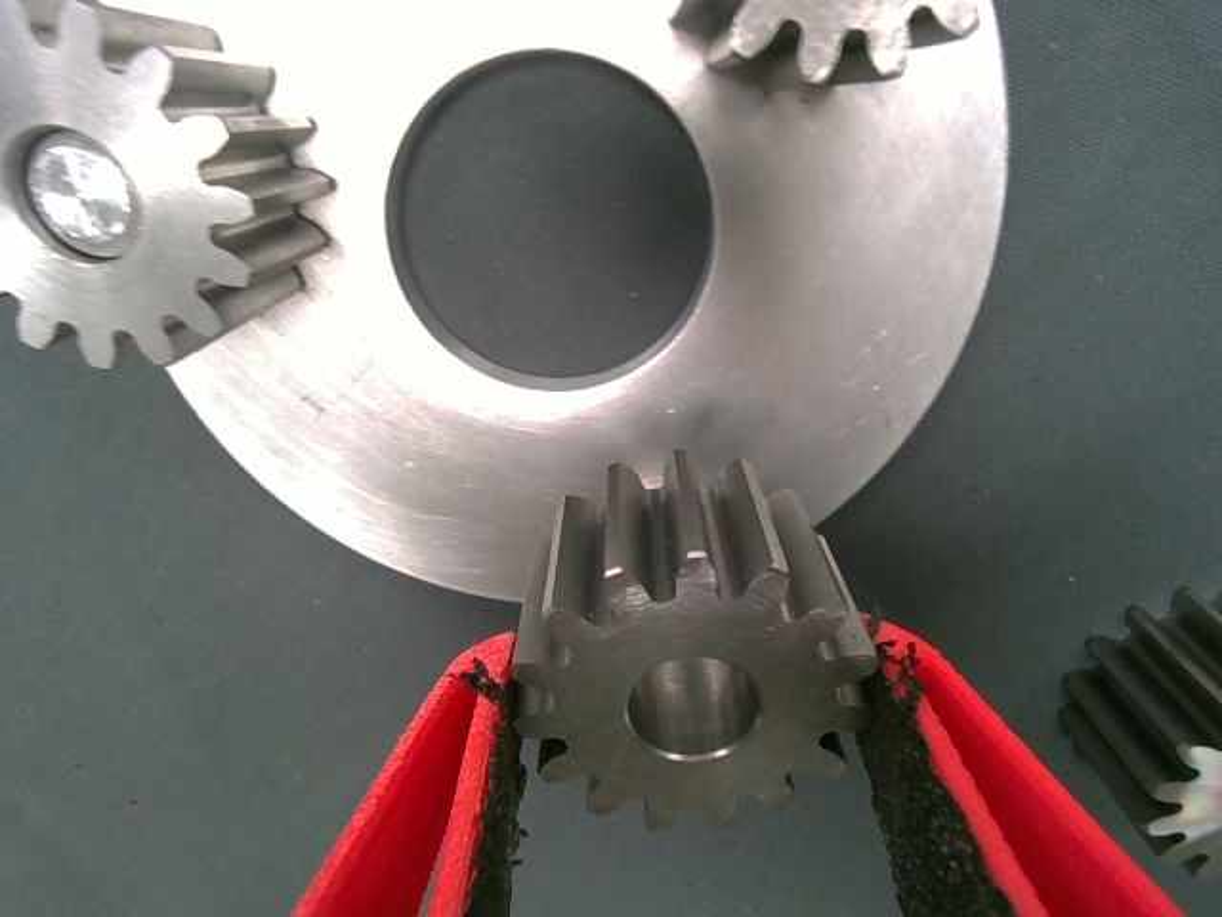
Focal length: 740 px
Trimming a strip off just one side edge, which side, right or left, would you crop to cut out the smaller gear at <1142, 711> but keep the small gear at <728, 574>?

Right

In a mirror-image copy of this photo, is the smaller gear at <1142, 711> to the right or left of the small gear at <728, 574>?

Left

If the two objects were slid sideways until they lined up along the camera's line of sight, which would block the other from view, the small gear at <728, 574> or the smaller gear at <1142, 711>?

The small gear

For a person standing where the camera is and facing the same way, which hand, right or left, is nearer to the shiny round steel plate at <860, 191>?

Right

